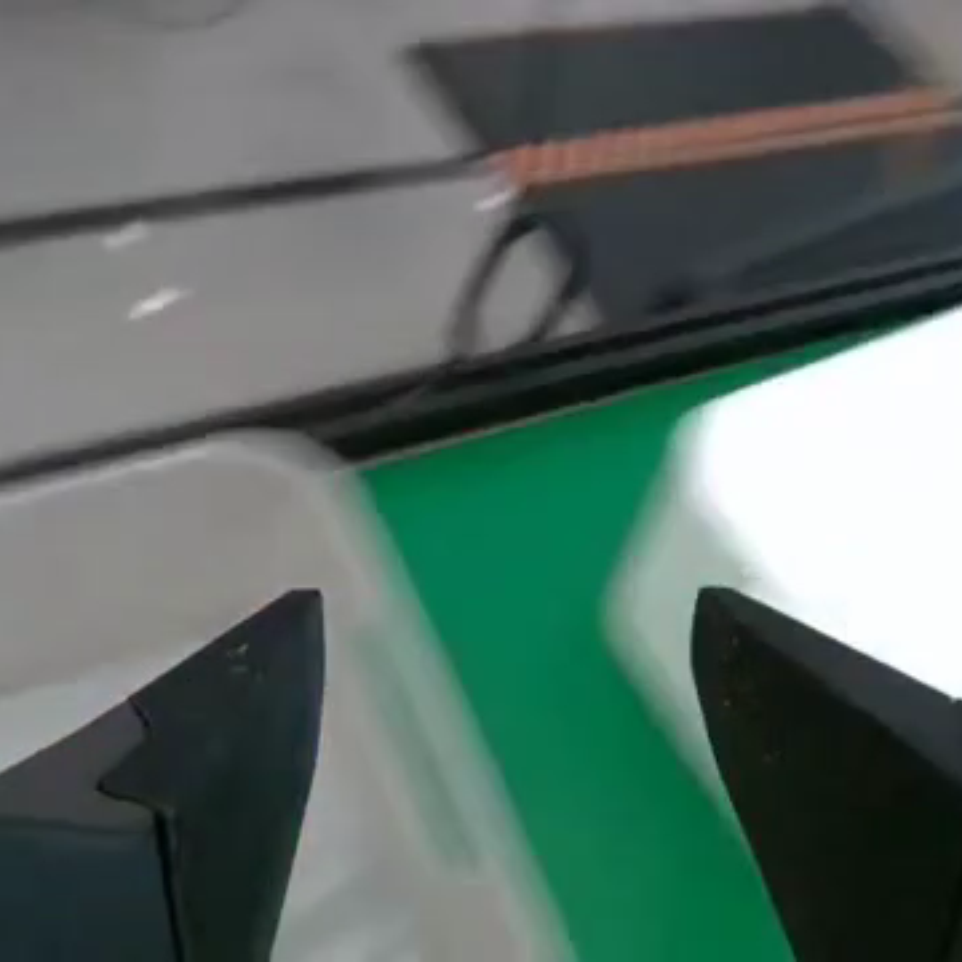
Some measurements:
### Please find the distance between the white tray at pixel 955,509 and the gripper's fingertips.
[A] 11.4 cm
[B] 17.8 cm
[B]

